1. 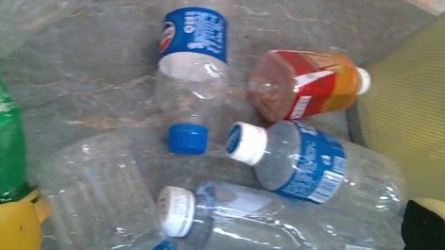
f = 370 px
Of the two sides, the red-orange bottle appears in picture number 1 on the right.
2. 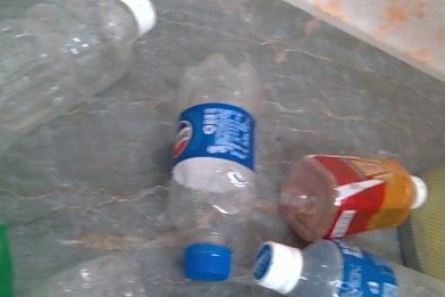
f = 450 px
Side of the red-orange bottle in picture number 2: right.
